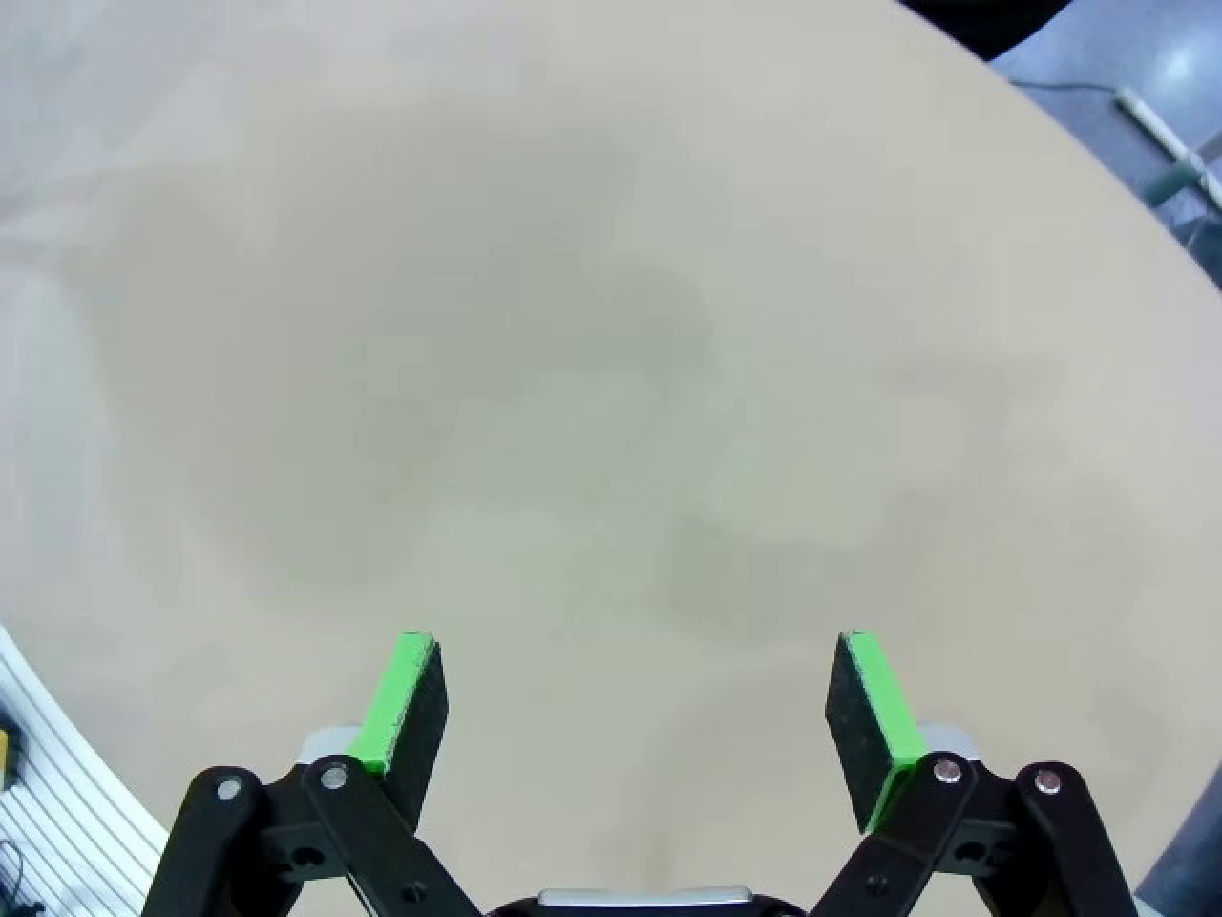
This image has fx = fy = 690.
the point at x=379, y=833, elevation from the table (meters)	0.193
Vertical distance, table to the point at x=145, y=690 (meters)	0.000
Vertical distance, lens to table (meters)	0.285
